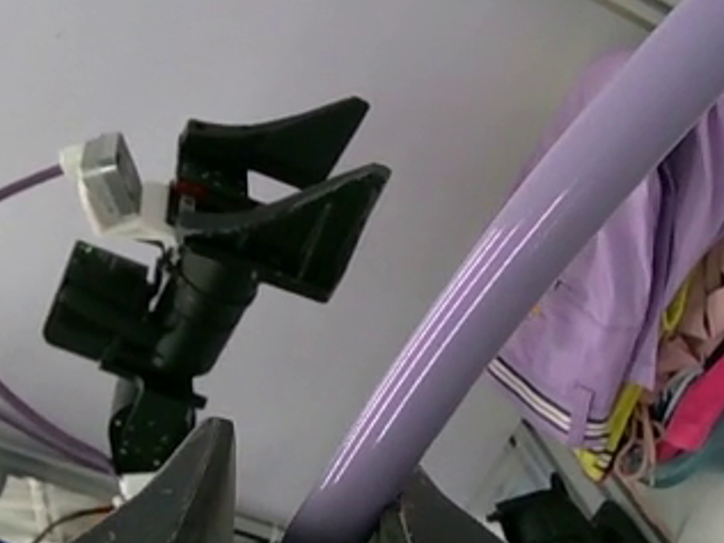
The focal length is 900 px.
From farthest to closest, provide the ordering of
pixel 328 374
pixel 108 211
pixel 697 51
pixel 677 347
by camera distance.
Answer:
pixel 328 374 > pixel 677 347 > pixel 108 211 > pixel 697 51

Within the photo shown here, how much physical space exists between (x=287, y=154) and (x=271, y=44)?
0.982 ft

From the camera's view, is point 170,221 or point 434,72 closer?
point 170,221

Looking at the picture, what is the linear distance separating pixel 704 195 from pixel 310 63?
0.419m

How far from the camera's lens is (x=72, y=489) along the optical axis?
983 mm

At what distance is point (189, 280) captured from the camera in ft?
1.861

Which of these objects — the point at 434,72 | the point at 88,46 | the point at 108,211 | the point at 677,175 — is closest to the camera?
the point at 108,211

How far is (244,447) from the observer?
3.366 ft

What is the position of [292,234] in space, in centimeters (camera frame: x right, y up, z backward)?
(-4.1, 2.1, -51.8)

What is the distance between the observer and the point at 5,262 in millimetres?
903

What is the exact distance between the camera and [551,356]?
2.283ft

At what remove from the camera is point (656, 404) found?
0.711 metres

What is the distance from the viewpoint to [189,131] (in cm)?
58.7

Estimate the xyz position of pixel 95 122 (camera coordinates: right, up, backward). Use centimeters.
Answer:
(-26.0, 14.5, -86.7)

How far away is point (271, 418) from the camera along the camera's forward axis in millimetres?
1018

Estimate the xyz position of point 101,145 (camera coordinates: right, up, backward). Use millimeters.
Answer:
(-152, 73, -520)

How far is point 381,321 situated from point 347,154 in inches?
7.63

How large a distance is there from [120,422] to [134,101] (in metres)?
0.370

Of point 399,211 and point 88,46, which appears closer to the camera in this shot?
point 88,46

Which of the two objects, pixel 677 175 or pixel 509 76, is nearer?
pixel 677 175

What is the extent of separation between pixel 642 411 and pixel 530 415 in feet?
0.287

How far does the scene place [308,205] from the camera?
51.1cm

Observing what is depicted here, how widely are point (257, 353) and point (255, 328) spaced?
0.031 meters
